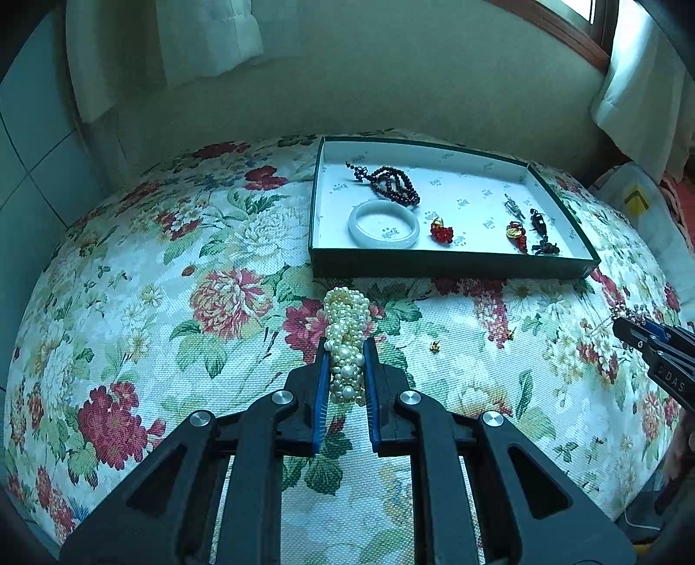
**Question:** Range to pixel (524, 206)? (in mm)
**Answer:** about 311 mm

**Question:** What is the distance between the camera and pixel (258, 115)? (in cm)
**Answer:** about 44.2 cm

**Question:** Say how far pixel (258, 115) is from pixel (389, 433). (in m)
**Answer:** about 0.563 m

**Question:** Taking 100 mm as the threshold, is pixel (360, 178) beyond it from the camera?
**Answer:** yes

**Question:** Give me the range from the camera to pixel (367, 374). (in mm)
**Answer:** about 91 mm

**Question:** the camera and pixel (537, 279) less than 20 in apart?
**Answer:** yes

